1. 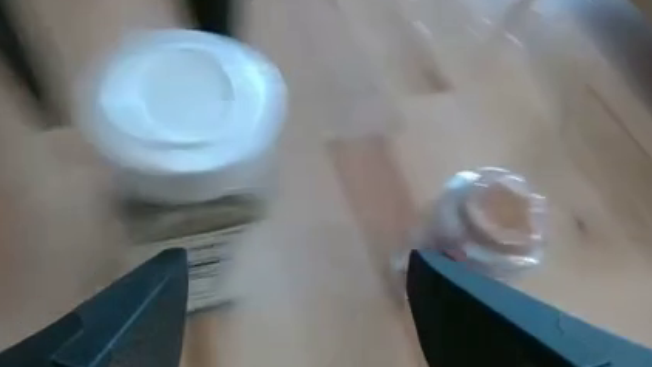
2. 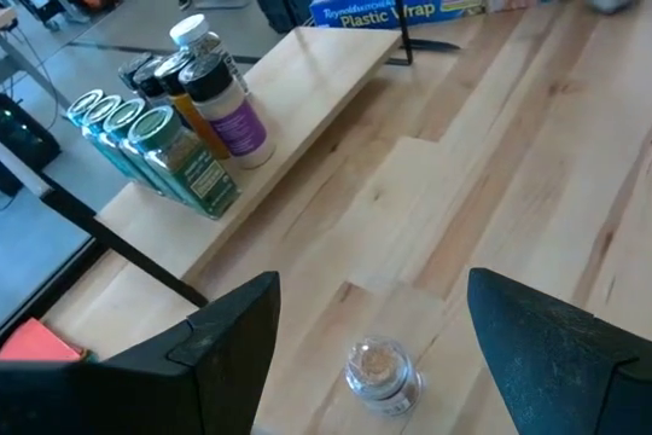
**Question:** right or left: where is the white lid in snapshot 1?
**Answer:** left

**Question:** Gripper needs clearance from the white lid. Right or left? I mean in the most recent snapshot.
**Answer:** right

